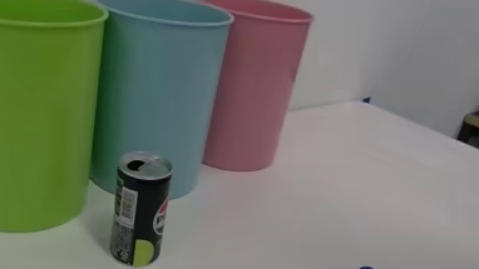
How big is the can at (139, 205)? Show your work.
Actual size ≈ 11.0 cm
Endpoints: (131, 265), (147, 154)
Size in pixels = √((147 - 131)² + (265 - 154)²) = 112 px
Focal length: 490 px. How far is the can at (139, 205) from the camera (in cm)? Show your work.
Depth = focal length × actual size / size in pixels = 490 × 11.0 / 112 = 48.1 cm
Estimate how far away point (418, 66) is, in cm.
121.9
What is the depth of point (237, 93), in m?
0.659
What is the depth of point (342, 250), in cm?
55.3
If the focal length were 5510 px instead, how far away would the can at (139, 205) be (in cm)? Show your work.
Depth = focal length × actual size / size in pixels = 5510 × 11.0 / 112 = 541.2 cm
